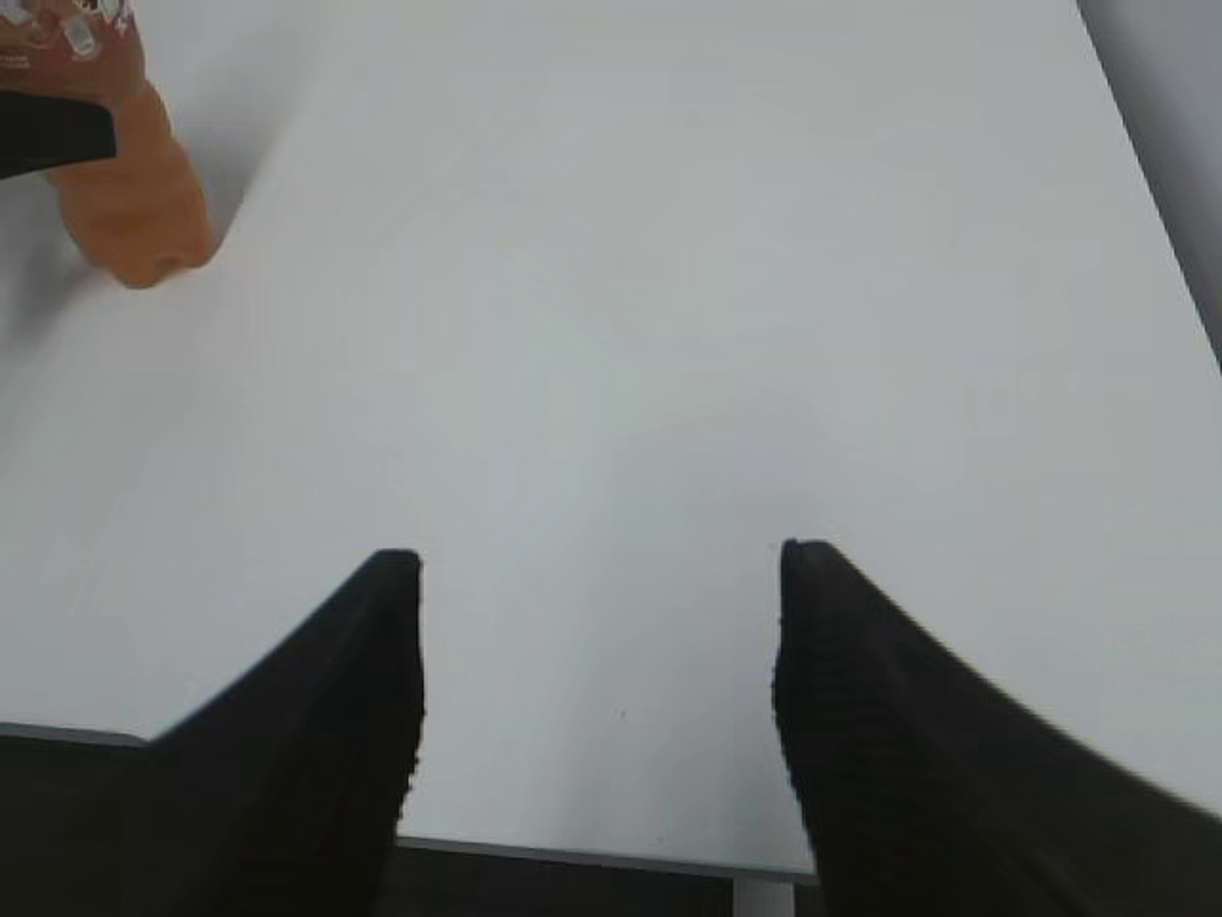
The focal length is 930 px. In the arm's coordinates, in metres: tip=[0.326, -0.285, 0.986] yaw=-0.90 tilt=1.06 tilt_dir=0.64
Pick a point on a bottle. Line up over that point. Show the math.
Bottle: at (134, 209)
Where the gripper would land: (557, 915)
Gap right in the picture ≈ -0.194 m
Gap up in the picture ≈ 0.278 m
Picture right, in the arm's axes = (cos(yaw), sin(yaw)) = (cos(-0.90), sin(-0.90)) = (0.622, -0.783)
Picture up, in the arm's axes = (-sin(yaw), cos(yaw)) = (0.783, 0.622)
Move = gap right × picture right + gap up × picture up = -0.194 × (0.622, -0.783) + 0.278 × (0.783, 0.622) = (0.097, 0.325) m
New position = tip + move = (0.326, -0.285) + (0.097, 0.325) = (0.423, 0.040) m
Distance to move = √(0.097² + 0.325²) = 0.339 m
Lined up already (within 0.02 m)? 0.339 ≥ 0.02, so no
